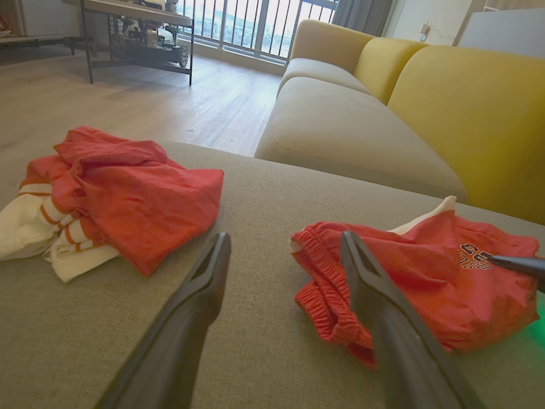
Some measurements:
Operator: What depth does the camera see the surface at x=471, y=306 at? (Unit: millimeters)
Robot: Around 223 mm
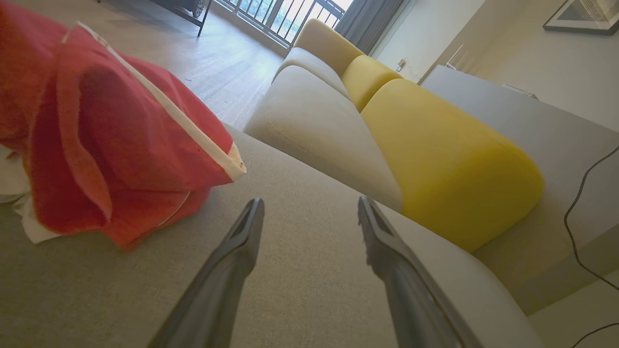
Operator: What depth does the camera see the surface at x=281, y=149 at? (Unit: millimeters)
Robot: Around 681 mm
